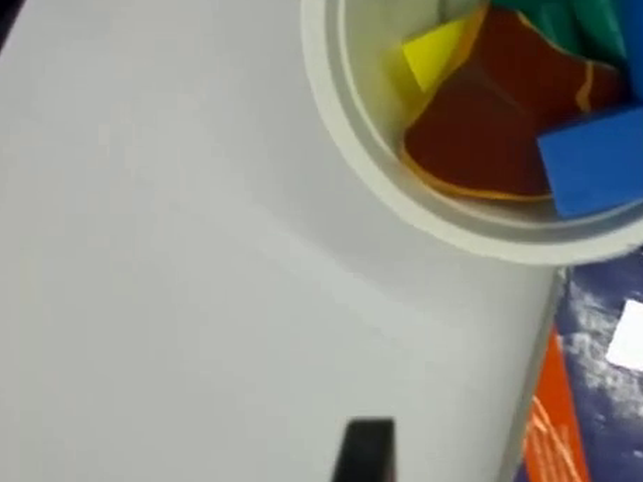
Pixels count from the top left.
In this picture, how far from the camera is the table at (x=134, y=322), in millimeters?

466 millimeters

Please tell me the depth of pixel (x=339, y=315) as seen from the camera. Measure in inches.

17.6 inches

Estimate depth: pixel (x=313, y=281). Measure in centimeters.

44.3 centimeters

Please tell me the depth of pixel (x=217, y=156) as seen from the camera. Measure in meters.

0.433 meters

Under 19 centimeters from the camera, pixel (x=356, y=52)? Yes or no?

No

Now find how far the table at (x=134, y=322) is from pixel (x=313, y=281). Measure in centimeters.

8.3 centimeters

